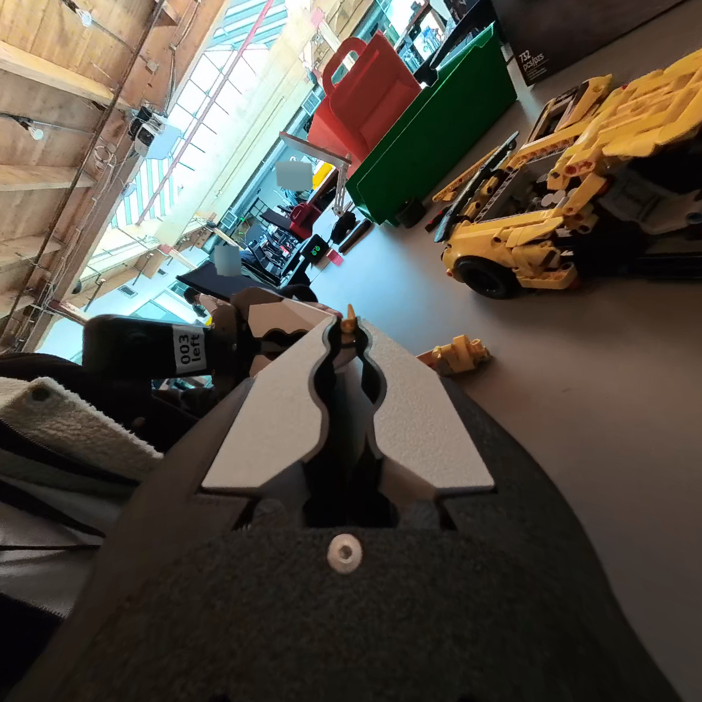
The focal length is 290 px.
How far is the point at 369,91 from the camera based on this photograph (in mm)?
895

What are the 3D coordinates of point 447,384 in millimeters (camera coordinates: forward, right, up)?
(92, 30, -10)

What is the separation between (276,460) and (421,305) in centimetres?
27.8

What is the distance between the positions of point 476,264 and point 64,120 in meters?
5.630

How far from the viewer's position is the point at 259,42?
4.841 metres

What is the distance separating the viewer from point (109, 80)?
370.5 centimetres

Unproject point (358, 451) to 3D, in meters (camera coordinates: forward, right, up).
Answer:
(0.252, 0.006, -0.086)

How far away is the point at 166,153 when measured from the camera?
4244mm

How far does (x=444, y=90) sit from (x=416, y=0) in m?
4.056

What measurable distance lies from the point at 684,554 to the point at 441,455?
0.104m

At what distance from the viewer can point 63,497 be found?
0.319 metres

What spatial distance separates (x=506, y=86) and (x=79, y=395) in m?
0.730

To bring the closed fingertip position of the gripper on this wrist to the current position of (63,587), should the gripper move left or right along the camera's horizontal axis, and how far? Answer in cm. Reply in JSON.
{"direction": "left", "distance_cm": 26.2}

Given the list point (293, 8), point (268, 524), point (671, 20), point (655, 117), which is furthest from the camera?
point (293, 8)

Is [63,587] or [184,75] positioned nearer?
[63,587]

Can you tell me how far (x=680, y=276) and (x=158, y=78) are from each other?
19.306ft

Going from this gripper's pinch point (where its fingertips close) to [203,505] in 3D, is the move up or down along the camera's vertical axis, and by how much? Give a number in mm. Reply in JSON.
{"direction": "down", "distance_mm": 47}

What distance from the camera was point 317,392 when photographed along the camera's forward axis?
0.098 meters

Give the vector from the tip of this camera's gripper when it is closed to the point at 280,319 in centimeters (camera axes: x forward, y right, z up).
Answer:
(4.3, -4.6, 0.6)

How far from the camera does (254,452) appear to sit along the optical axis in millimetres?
71

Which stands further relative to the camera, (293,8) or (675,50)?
(293,8)

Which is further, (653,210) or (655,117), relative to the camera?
(653,210)

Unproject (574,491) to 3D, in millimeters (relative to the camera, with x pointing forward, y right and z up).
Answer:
(130, 98, -62)

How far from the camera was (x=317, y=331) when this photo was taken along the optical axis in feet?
0.391

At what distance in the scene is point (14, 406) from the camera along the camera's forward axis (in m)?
0.291

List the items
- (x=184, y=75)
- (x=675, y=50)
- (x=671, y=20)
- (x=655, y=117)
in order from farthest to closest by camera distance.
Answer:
(x=184, y=75)
(x=671, y=20)
(x=675, y=50)
(x=655, y=117)

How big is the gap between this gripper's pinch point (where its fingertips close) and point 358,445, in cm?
14.3
